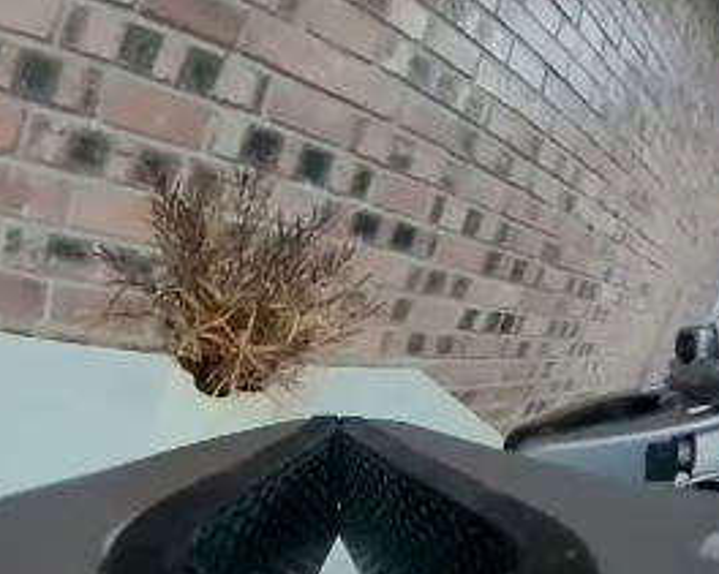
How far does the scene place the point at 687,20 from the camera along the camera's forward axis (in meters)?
0.997

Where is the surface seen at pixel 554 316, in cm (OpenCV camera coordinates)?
(49.2, 8.3, 100.2)

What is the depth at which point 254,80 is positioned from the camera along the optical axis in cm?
42.2

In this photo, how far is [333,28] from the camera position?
44.5 cm

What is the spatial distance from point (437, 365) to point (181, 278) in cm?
61.7

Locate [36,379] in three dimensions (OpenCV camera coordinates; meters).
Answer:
(-0.315, 0.102, 0.339)

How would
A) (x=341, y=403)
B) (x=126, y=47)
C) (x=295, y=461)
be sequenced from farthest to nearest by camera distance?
(x=341, y=403), (x=126, y=47), (x=295, y=461)

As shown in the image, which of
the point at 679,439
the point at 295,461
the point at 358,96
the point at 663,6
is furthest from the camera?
the point at 663,6

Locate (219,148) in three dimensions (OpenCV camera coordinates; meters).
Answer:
(-0.160, -0.157, 0.433)

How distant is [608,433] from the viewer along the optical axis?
17.6 centimetres

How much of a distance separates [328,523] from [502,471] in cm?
4.8

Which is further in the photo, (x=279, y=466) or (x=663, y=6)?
(x=663, y=6)

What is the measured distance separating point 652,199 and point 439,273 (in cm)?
94.4

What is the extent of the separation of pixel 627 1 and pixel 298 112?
3.057ft

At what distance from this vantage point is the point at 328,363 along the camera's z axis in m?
0.646

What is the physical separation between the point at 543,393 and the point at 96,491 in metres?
1.242

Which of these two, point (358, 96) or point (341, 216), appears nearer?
point (358, 96)

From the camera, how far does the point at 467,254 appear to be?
2.391ft

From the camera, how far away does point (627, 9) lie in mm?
774

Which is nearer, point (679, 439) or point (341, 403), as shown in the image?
point (679, 439)

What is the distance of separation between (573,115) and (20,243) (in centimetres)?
97.0

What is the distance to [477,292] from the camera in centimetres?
78.9

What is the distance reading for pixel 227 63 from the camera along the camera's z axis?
0.398 meters
